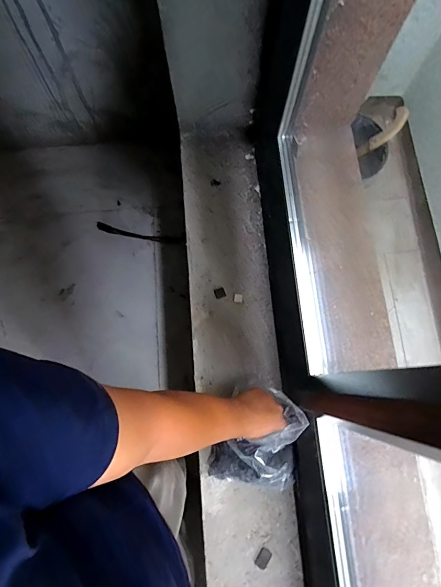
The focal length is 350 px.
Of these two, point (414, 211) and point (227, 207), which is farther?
point (414, 211)

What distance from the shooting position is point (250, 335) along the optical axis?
77.2cm

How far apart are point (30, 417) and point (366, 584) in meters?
0.77

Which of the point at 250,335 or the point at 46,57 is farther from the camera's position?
the point at 46,57

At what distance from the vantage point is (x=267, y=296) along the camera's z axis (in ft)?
2.63

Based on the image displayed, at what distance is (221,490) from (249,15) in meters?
0.91

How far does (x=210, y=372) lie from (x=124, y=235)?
941 millimetres

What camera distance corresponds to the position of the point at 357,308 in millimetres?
797

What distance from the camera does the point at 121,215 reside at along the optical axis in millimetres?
1518

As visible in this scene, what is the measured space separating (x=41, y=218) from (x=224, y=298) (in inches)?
44.60

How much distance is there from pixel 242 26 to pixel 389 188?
1.26 m

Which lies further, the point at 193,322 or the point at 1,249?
the point at 1,249

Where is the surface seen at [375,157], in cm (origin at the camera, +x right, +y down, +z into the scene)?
(55.7, -48.7, 126.0)

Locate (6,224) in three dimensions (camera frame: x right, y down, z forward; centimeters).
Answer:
(-92.2, -29.9, 151.4)

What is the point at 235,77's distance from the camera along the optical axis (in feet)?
2.50

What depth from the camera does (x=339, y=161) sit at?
87.6 centimetres

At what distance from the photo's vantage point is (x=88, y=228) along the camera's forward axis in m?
1.52

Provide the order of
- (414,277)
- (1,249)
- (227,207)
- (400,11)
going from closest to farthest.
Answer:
1. (400,11)
2. (227,207)
3. (1,249)
4. (414,277)

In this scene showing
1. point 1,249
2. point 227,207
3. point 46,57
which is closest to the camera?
point 227,207

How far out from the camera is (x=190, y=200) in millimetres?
849

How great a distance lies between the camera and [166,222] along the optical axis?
1.56 meters

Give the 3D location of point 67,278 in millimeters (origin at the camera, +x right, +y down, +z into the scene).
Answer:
(-635, -62, 1456)

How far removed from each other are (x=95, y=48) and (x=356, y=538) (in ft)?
5.19
